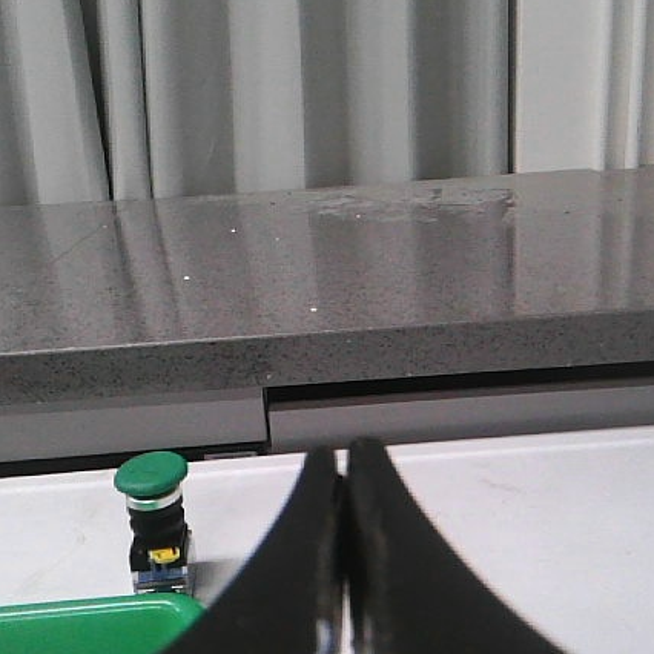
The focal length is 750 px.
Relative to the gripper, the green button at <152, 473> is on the left.
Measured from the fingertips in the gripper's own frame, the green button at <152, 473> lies 4.0 inches left, 6.2 inches down and 9.6 inches forward.
